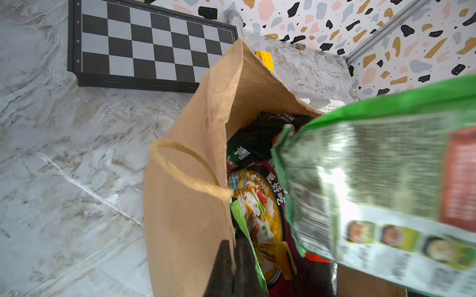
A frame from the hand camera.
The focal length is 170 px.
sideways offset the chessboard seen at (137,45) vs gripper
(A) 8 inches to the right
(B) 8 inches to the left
(B)
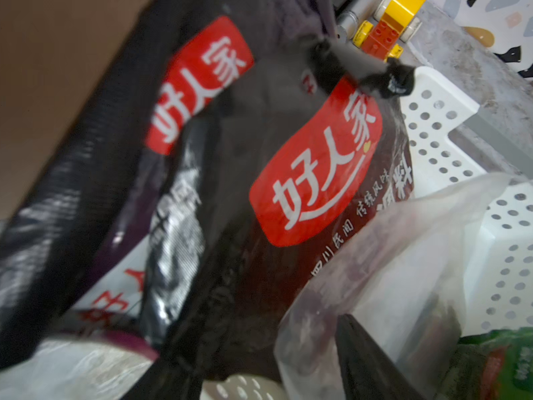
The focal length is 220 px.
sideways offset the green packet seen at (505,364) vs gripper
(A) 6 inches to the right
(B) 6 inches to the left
(A)
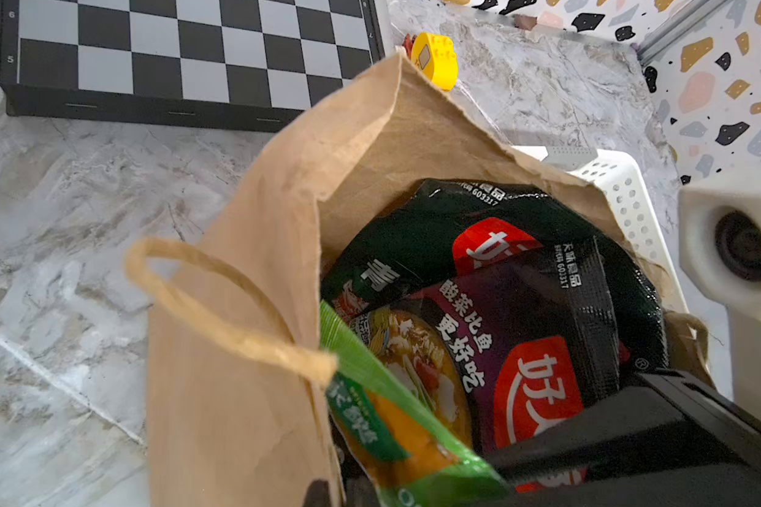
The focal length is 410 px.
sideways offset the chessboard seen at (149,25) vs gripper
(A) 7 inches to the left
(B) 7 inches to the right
(A)
